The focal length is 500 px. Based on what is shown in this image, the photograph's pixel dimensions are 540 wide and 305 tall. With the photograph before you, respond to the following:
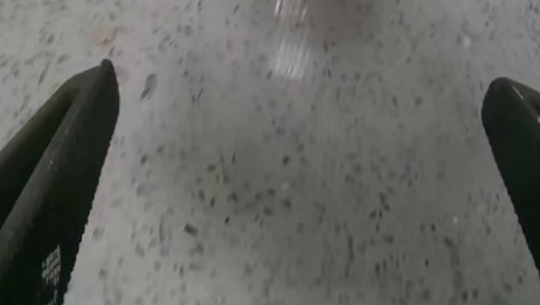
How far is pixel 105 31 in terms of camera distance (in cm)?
19.8

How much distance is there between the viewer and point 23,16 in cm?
19.7

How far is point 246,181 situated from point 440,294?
0.082 m

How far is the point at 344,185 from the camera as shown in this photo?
193 millimetres

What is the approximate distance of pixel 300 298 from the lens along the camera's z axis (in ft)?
0.609

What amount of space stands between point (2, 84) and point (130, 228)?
76mm

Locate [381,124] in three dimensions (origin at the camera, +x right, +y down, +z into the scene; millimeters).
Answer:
(44, -11, 198)

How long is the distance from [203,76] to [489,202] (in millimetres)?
121

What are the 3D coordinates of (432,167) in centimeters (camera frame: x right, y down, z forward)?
(6.3, 0.6, 19.7)

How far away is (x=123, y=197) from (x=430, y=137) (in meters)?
0.120

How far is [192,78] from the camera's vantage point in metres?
0.197

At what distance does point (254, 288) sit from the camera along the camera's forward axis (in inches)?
7.28

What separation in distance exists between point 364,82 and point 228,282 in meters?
0.093

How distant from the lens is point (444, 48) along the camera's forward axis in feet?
0.673

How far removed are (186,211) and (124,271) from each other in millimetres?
30

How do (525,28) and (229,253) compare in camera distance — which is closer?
(229,253)

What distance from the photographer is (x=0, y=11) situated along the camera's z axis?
0.196 meters

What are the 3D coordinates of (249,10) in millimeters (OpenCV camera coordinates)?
(-8, -59, 203)

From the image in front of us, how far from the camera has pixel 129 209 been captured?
0.187 metres
